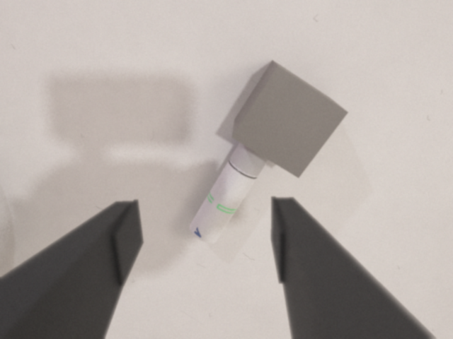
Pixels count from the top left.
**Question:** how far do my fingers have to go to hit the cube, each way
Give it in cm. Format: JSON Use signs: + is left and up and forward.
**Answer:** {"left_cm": -3.2, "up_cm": 1.8, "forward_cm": 6.3}

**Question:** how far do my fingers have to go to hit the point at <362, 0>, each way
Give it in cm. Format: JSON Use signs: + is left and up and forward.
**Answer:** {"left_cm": -7.0, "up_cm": 6.9, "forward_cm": 9.8}

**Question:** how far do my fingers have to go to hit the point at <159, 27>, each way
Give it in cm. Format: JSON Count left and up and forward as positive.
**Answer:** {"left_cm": 3.0, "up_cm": 5.7, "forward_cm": 10.1}

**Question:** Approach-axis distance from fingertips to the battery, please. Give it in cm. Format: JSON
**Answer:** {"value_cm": 8.4}

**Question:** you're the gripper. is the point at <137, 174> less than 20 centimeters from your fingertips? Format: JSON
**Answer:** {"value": true}

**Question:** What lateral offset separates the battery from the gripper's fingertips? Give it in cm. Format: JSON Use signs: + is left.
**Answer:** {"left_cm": -0.5}

